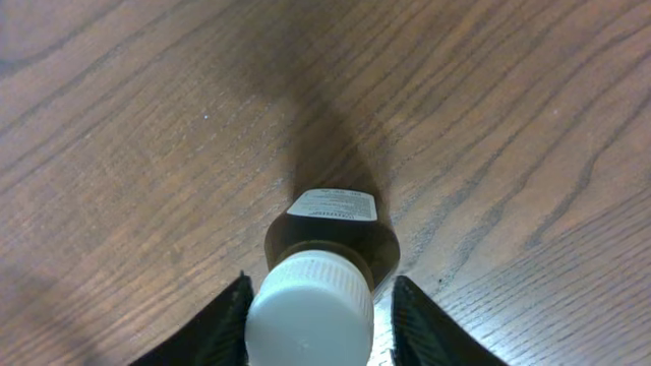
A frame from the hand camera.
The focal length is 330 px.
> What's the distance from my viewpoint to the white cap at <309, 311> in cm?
7.5
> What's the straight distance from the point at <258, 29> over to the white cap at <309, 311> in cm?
15.7
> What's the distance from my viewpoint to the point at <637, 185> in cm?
16.5
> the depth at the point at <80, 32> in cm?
19.2
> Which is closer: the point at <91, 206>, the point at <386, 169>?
point at <386, 169>
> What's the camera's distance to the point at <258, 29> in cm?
17.9
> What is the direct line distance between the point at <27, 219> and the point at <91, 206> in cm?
4.8
